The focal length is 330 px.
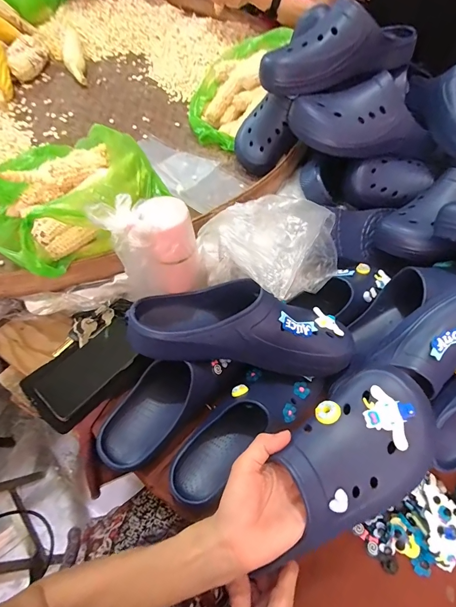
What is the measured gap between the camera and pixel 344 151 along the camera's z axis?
63.8cm

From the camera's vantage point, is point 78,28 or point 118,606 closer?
point 118,606

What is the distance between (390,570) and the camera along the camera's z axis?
395mm

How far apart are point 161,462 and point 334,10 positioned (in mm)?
814

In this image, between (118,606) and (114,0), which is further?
(114,0)

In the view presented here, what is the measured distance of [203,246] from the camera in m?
0.463

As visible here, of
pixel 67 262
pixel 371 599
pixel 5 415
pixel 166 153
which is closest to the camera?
pixel 371 599

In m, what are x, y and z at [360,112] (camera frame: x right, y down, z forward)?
(0.234, -0.332, 0.601)

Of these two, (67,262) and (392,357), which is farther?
(67,262)

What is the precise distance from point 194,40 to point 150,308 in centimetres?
98.2

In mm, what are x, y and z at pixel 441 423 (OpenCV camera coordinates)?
(283, 160, 412)

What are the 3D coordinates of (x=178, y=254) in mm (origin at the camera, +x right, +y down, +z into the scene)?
(-61, -59, 421)

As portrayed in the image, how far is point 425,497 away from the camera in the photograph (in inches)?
16.92

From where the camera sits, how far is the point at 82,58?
3.282ft

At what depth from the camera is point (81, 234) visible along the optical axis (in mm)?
532

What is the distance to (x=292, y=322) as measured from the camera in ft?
1.387

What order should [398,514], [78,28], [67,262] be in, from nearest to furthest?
1. [398,514]
2. [67,262]
3. [78,28]

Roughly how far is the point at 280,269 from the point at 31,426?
47.78 inches

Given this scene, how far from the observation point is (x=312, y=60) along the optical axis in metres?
0.610

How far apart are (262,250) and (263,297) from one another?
57 millimetres

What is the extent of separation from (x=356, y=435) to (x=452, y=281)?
29.2 centimetres

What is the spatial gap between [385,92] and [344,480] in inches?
25.37

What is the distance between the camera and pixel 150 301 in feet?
1.532
